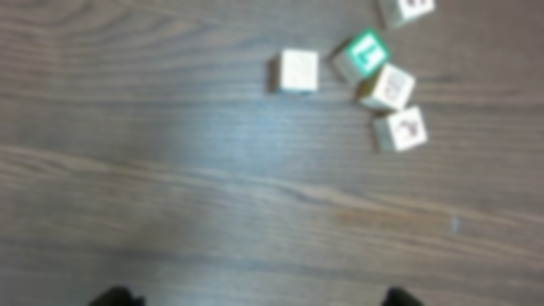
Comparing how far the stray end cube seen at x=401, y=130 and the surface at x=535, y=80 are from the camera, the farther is the surface at x=535, y=80.
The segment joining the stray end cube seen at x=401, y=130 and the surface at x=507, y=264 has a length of 19.3 centimetres.
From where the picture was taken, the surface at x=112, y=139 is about 29.8 centimetres away.
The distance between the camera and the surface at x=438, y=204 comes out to 36.5 centimetres.
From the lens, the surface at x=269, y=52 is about 32.9 centimetres away.
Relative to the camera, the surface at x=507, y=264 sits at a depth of 38.4 centimetres.
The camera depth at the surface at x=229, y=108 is 32.0 centimetres.
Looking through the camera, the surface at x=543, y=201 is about 39.3 centimetres away.
